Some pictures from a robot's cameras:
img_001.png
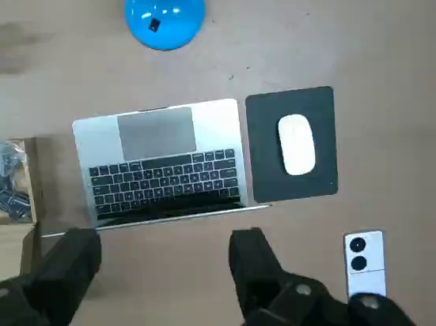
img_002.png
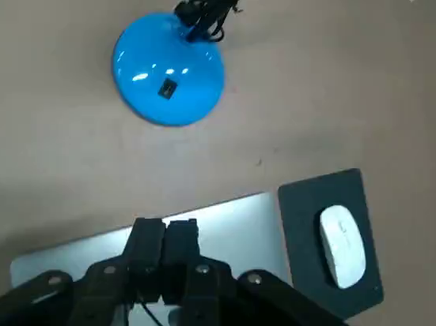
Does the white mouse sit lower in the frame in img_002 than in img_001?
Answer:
yes
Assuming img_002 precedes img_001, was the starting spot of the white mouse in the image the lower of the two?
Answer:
yes
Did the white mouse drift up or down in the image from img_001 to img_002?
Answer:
down
